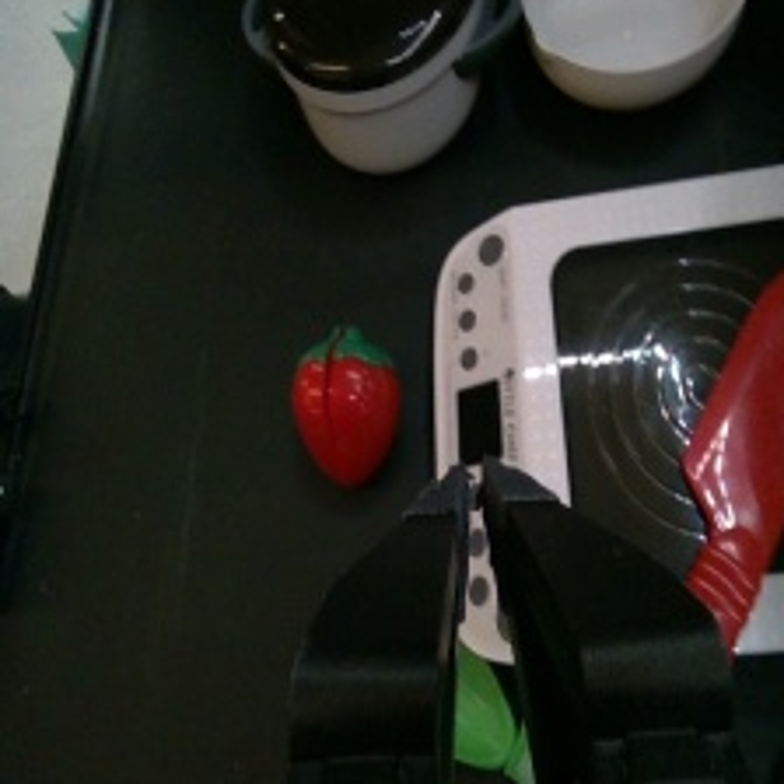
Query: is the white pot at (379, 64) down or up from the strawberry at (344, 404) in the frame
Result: up
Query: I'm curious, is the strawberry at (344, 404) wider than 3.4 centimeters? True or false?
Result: true
